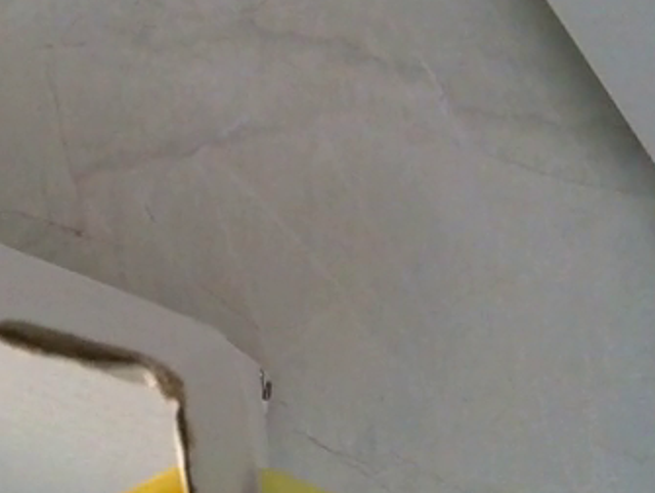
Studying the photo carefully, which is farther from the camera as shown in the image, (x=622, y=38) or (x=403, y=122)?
(x=403, y=122)

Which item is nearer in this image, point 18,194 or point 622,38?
point 622,38

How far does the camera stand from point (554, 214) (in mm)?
223

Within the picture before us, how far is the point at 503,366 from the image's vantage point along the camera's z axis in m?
0.226

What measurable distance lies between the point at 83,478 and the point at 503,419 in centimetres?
12.6

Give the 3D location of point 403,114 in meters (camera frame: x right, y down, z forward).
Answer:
(0.021, -0.038, 0.222)

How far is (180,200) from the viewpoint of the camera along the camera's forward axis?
22.6 cm

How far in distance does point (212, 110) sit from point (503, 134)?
0.272 ft

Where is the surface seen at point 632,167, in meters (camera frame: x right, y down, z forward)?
(0.082, -0.022, 0.221)

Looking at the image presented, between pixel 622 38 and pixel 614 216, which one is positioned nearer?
pixel 622 38

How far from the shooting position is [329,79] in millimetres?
222

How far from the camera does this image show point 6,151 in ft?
0.746

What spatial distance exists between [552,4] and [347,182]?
2.78 inches

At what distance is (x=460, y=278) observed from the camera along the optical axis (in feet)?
0.738

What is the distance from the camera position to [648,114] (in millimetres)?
201

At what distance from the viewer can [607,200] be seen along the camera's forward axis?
0.222 metres

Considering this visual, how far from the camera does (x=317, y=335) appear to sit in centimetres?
22.8

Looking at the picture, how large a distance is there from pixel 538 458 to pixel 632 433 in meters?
0.026

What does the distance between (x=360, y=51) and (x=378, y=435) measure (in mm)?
111

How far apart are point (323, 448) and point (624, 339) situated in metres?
0.089

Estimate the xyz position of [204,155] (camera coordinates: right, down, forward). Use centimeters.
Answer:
(-3.7, -2.7, 22.5)
